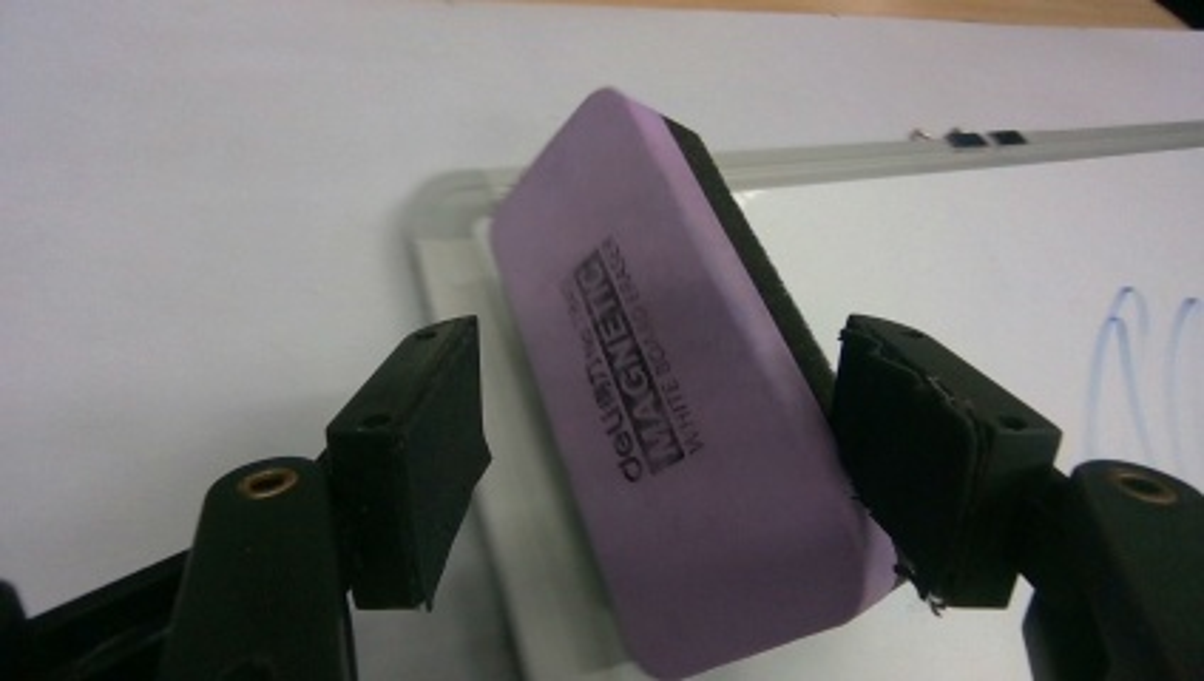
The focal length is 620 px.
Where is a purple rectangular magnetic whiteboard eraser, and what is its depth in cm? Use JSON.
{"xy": [745, 557], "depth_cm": 8.9}
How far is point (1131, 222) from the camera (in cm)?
25.6
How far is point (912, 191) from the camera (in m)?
0.231
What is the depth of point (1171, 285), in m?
0.237
